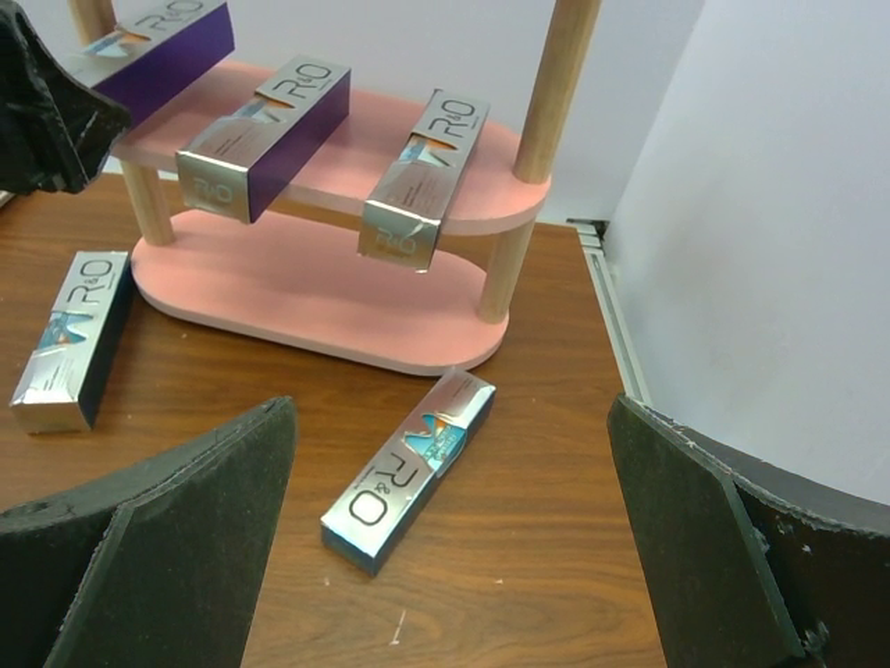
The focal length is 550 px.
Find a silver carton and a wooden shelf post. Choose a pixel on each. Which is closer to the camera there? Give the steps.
Silver carton: at (378, 507), depth ≈ 40.1 cm
Wooden shelf post: at (573, 21), depth ≈ 35.3 cm
Depths: 35.3 < 40.1
Closer: wooden shelf post
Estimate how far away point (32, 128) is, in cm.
29.2
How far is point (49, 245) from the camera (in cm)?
58.4
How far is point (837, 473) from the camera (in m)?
0.369
